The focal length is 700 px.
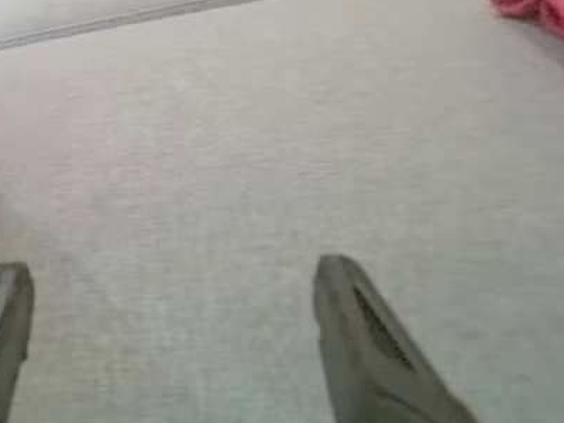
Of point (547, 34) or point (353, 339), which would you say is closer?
point (353, 339)

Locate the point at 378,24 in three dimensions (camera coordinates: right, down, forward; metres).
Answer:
(0.051, -0.101, 0.392)

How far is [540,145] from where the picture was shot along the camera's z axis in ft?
0.918

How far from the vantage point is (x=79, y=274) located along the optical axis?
23.8 centimetres

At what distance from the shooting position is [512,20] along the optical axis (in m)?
0.381

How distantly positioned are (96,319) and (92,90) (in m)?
0.172

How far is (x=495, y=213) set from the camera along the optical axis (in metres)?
0.250

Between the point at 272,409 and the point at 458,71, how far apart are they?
0.664 ft

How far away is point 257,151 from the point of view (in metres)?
0.290

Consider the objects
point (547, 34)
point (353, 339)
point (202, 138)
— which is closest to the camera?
point (353, 339)

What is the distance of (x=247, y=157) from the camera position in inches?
11.28

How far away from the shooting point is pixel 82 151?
303mm

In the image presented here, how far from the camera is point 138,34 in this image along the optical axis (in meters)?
0.431

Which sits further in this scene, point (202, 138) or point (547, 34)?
point (547, 34)

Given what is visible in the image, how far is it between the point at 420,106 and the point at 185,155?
0.337 feet

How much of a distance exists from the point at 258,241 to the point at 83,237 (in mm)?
66

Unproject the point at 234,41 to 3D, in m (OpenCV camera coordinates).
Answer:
(-0.027, -0.096, 0.397)

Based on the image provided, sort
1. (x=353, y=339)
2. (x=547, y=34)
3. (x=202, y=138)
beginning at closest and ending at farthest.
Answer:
(x=353, y=339)
(x=202, y=138)
(x=547, y=34)

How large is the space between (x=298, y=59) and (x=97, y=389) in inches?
8.45

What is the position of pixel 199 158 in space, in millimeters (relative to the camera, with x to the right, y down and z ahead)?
(-35, -22, 289)

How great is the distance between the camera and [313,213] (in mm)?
255

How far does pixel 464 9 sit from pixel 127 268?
0.848 ft
